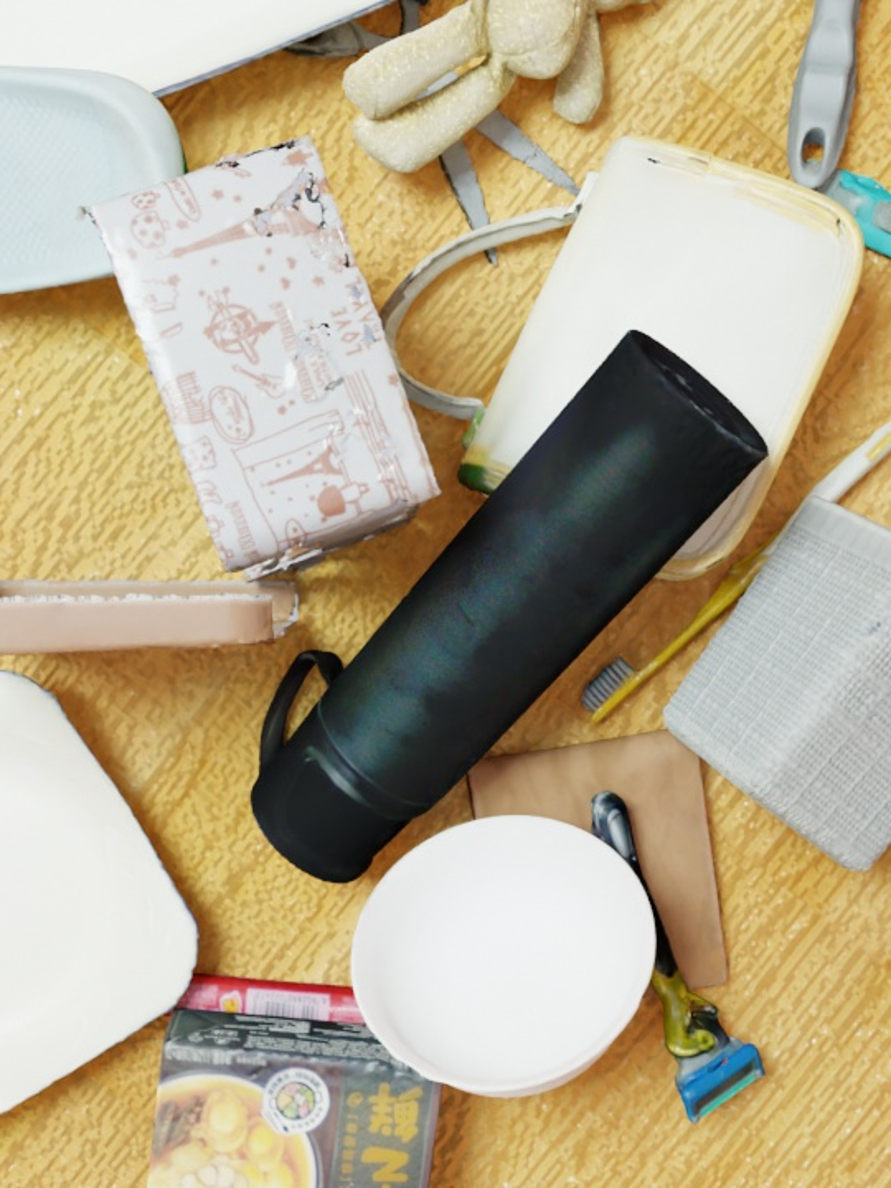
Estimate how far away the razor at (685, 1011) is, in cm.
63.6
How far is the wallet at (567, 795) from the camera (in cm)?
65.1
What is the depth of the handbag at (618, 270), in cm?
63.2
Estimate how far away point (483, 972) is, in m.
0.570
